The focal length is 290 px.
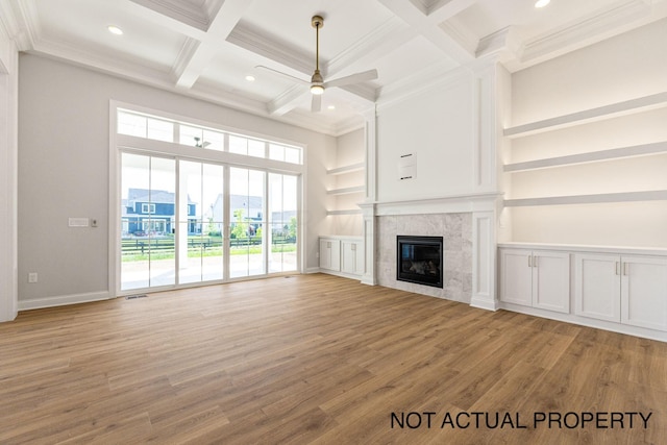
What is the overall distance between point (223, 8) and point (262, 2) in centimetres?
47

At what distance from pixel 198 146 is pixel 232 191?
1018 mm

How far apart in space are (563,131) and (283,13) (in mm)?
3974

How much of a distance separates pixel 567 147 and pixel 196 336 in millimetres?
5162

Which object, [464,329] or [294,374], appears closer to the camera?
[294,374]

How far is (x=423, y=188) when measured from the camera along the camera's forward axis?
482cm

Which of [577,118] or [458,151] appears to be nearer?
[577,118]

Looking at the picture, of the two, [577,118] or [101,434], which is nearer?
[101,434]

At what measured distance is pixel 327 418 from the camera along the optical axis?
169 cm

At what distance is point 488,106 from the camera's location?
4031 mm

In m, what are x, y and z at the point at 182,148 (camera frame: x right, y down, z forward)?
(-2.68, -1.32, 5.13)

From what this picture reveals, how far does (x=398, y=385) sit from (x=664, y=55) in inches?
182

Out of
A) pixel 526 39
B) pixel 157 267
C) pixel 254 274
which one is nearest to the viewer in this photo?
pixel 526 39

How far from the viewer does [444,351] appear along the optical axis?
2580mm

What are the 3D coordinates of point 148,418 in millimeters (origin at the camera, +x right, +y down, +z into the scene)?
(-1080, 1144, 1684)

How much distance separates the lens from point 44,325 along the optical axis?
3215mm

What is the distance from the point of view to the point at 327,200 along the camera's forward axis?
7195 millimetres

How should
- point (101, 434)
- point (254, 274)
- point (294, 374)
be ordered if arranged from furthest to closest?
point (254, 274) > point (294, 374) > point (101, 434)

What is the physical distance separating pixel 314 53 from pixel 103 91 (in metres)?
3.25

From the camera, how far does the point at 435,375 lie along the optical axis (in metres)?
2.17

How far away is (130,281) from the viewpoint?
470cm

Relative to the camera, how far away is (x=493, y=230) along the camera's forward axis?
3.92m

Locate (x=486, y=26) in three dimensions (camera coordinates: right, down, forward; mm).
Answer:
(1923, -2467, 3631)
